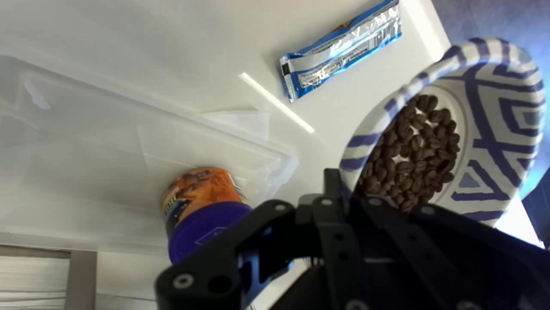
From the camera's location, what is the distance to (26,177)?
258 mm

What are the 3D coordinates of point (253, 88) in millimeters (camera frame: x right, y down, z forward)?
(-23, -64, 297)

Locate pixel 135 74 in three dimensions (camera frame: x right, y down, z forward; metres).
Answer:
(-0.112, -0.064, 0.249)

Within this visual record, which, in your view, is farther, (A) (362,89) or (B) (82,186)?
(A) (362,89)

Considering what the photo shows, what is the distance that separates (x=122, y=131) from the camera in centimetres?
26.9

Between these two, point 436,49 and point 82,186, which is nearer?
point 82,186

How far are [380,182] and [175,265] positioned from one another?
0.133 meters

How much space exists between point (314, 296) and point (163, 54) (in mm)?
227

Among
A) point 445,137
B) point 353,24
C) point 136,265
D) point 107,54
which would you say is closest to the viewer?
point 445,137

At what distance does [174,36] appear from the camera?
245 mm

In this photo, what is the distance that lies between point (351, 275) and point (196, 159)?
256 mm

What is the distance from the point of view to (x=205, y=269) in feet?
0.291

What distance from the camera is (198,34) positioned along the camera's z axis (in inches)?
9.89

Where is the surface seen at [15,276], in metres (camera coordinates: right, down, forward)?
(-0.246, 0.113, 0.297)

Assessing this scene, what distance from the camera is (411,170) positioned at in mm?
194

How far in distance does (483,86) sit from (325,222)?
0.127 metres

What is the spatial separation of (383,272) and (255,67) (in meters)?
0.231

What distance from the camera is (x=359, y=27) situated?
293 millimetres

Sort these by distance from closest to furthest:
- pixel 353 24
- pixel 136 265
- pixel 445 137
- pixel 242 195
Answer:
pixel 445 137, pixel 353 24, pixel 242 195, pixel 136 265

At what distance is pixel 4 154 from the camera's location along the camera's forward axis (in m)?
0.242

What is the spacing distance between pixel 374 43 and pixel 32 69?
287 millimetres

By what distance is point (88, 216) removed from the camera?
301mm

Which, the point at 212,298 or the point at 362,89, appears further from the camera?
the point at 362,89
